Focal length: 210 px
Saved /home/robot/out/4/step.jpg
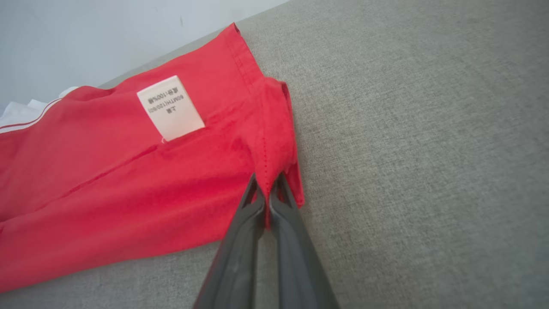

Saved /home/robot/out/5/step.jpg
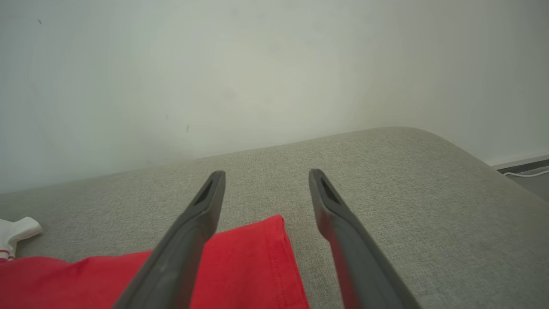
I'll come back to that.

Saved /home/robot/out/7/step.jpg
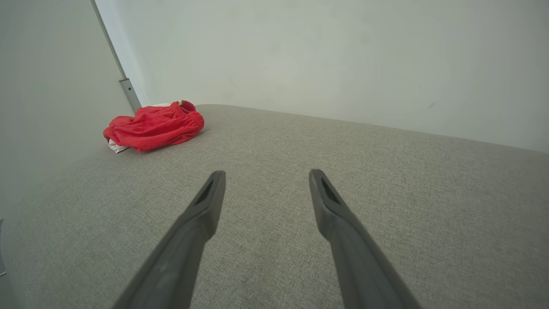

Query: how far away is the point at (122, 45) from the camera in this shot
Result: 896 millimeters
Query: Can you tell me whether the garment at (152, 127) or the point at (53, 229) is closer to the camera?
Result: The point at (53, 229)
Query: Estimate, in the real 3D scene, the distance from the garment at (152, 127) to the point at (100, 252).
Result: 227 millimeters
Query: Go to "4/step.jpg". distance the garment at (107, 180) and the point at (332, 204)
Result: 155 millimeters
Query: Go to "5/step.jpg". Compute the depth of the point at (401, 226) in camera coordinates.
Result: 186 millimeters
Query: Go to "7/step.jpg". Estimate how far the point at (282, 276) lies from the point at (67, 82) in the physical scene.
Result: 1058 millimeters
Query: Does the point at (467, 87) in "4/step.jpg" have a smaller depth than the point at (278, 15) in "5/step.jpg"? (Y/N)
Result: Y
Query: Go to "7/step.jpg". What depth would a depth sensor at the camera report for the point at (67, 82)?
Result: 765 millimeters
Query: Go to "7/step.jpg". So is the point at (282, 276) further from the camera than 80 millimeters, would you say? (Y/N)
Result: Y
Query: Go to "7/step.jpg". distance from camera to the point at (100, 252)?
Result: 205 millimeters
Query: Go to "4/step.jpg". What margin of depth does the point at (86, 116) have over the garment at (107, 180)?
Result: 50 millimeters
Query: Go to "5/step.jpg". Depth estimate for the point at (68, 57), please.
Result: 359 millimeters
